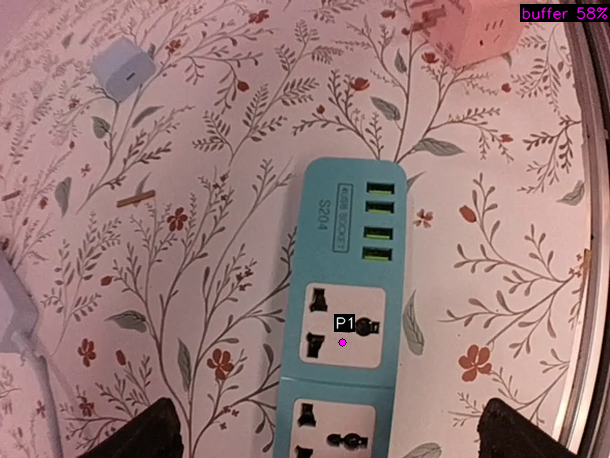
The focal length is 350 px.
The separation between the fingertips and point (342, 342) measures 5 centimetres.
